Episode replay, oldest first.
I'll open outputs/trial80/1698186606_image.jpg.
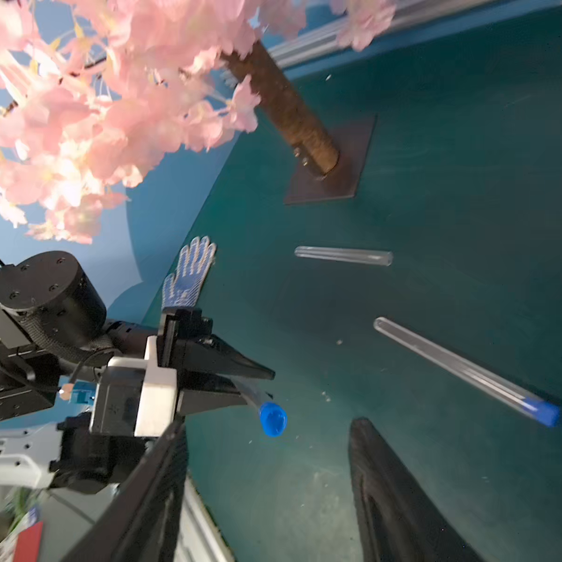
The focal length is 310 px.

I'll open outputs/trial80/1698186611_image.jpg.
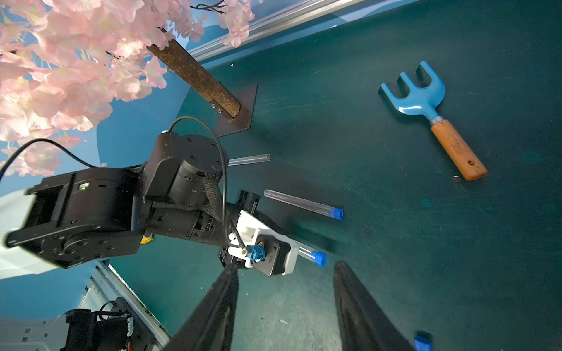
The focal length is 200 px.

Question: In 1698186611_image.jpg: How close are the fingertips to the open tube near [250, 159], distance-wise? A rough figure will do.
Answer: 0.38 m

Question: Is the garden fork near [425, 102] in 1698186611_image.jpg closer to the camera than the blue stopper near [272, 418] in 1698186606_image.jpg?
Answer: no

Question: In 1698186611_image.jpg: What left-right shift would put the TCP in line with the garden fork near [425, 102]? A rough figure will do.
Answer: right by 0.22 m

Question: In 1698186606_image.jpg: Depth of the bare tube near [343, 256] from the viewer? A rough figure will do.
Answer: 0.43 m

